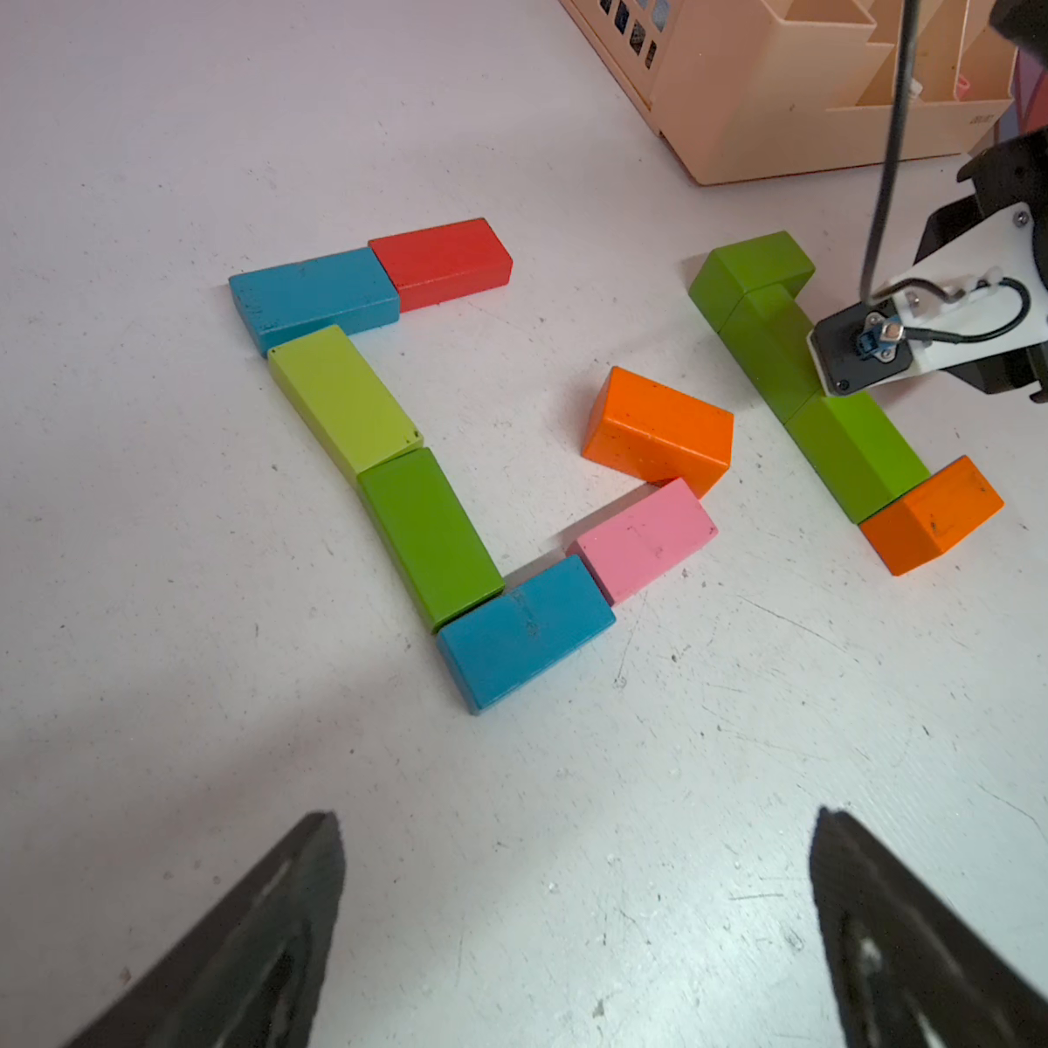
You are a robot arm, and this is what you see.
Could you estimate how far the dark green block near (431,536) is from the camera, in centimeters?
21.2
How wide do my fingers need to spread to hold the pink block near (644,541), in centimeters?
2.9
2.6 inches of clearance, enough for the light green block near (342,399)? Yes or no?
yes
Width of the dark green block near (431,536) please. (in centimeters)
2.9
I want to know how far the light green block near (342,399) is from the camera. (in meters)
0.225
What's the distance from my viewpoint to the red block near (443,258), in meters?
0.269
